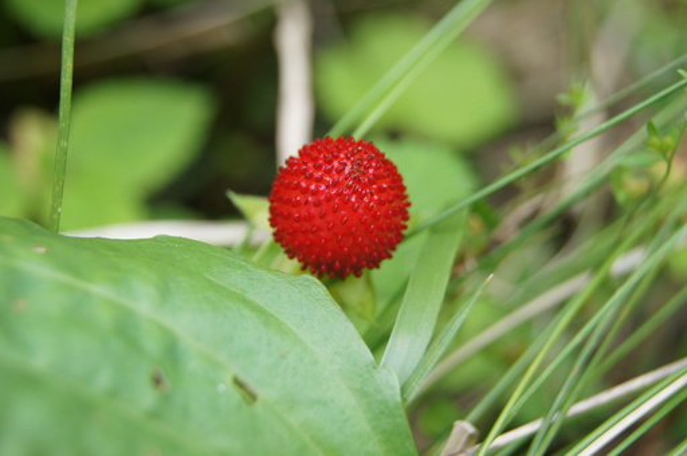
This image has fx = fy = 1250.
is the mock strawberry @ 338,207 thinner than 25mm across yep
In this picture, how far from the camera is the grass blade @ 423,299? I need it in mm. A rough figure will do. 102
